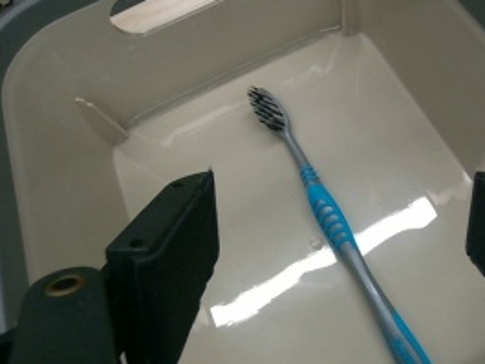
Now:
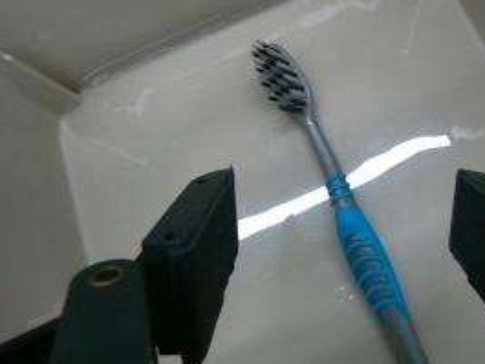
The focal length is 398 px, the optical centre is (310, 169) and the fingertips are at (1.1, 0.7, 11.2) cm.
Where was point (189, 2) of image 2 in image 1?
[203, 67]
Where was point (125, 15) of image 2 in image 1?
[162, 76]
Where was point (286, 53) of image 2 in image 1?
[269, 94]
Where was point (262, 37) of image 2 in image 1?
[254, 84]
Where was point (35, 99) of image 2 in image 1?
[101, 134]
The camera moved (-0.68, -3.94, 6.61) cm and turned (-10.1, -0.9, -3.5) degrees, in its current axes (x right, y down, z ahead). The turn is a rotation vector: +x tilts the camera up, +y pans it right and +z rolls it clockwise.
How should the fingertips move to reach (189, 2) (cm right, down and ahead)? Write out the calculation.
Match in image 1: (203, 67)
Lens distortion: small
Corrected for the turn = (203, 67) rotated by (10.1, 0.9, 3.5) degrees = (212, -18)
Disparity in x = 212 − 189 = 23 px
Pixels from centre = 212 − 310 = -98 px
Depth = (focal length × move right − pixels from centre × move ahead) ÷ disparity = (398 × (-0.68) − (-98) × 6.61) ÷ 23 = (-270.64 − (-647.78)) ÷ 23 = 377.14 ÷ 23 = 16.4 cm
Right of the camera = (x − centre x) × depth ÷ focal length = (189 − 310) × 16.4 ÷ 398 = -5.0 cm
Down from the camera = (y − centre y) × depth ÷ focal length = (2 − 169) × 16.4 ÷ 398 = -6.9 cm
Offset = (right, down, depth) − fingertips = (-5.0, -6.9, 16.4) − (1.1, 0.7, 11.2) = (-6.1, -7.6, 5.2) cm
Is that point where the fingertips would close? no
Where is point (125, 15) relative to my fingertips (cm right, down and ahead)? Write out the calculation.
Match in image 1: (162, 76)
Lens distortion: small
Corrected for the turn = (162, 76) rotated by (10.1, 0.9, 3.5) degrees = (169, -11)
Disparity in x = 169 − 125 = 44 px
Pixels from centre = 169 − 310 = -141 px
Depth = (focal length × move right − pixels from centre × move ahead) ÷ disparity = (398 × (-0.68) − (-141) × 6.61) ÷ 44 = (-270.64 − (-932.01)) ÷ 44 = 661.37 ÷ 44 = 15.0 cm
Right of the camera ≈ -7.1 cm
Down from the camera ≈ -5.9 cm
Offset = (right, down, depth) − fingertips = (-7.1, -5.9, 15.0) − (1.1, 0.7, 11.2) = (-8.2, -6.6, 3.8) cm
Is that point where the fingertips would close? no
